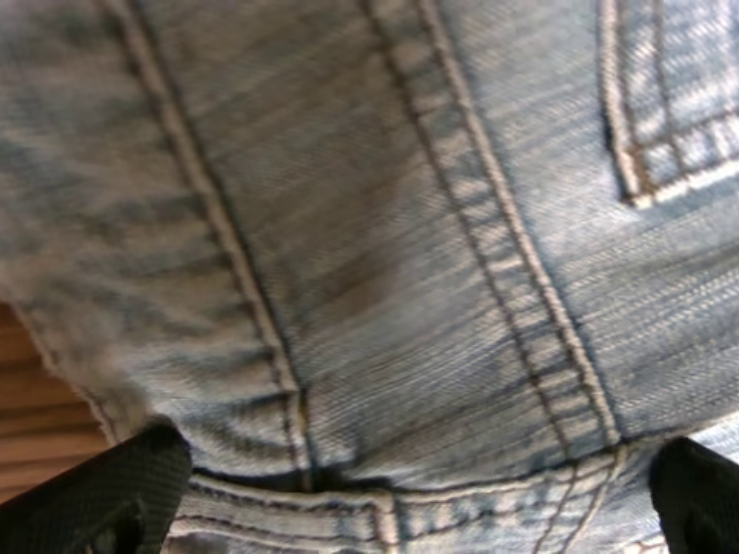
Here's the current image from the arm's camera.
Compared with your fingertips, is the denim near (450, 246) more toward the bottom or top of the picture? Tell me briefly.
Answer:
The denim near (450, 246) is nearer the top of the picture than the fingertips.
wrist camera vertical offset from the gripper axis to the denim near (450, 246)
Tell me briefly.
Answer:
Shift 39 mm up to line up.
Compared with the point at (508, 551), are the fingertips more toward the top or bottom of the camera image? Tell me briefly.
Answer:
The fingertips are nearer the top of the camera image than the point at (508, 551).
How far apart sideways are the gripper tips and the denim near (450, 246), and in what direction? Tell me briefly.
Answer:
From here, 6 mm right.
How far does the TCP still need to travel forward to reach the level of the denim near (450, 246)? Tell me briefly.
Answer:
About 8 mm, forward only.
